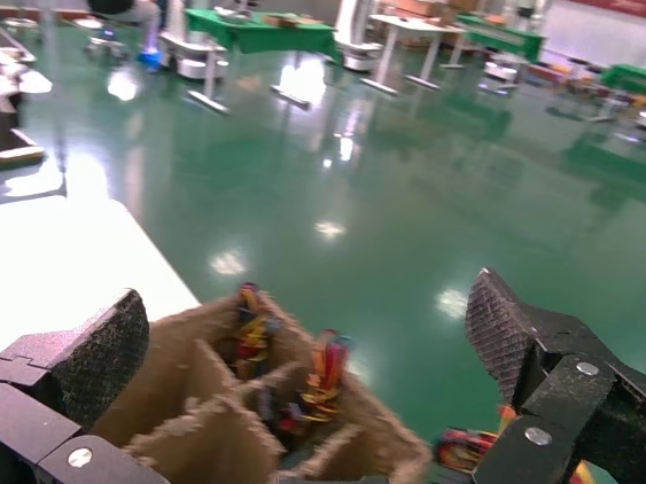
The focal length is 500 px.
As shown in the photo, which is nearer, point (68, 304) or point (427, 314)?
point (68, 304)

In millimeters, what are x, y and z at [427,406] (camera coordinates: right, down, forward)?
(361, 578, 1788)

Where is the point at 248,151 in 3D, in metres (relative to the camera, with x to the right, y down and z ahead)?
(-0.498, -0.594, 3.284)

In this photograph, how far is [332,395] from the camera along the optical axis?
47.7 cm

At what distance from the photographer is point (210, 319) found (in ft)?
1.762

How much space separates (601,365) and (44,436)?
0.346 ft

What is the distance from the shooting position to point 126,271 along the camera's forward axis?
3.177ft

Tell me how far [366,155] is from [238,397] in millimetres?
3250

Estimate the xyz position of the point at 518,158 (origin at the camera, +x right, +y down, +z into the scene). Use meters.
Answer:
(1.536, -0.661, 4.169)

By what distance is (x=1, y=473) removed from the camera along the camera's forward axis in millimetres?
81

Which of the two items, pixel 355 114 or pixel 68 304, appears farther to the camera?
pixel 355 114

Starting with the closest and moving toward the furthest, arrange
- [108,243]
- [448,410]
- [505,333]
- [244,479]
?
[505,333] < [244,479] < [108,243] < [448,410]

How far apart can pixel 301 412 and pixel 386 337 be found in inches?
63.19

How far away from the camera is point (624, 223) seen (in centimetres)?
351.4

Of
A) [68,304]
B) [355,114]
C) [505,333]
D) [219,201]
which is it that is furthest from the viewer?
[355,114]

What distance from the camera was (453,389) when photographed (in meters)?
1.883

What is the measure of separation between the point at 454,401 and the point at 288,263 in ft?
3.072

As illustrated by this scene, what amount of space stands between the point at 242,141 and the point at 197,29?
0.887 meters

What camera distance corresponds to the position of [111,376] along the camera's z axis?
0.387 ft

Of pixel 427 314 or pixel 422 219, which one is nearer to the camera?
pixel 427 314

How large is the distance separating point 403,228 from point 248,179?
0.944 m

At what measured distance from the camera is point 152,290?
936 millimetres

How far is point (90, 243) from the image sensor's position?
1.015 metres
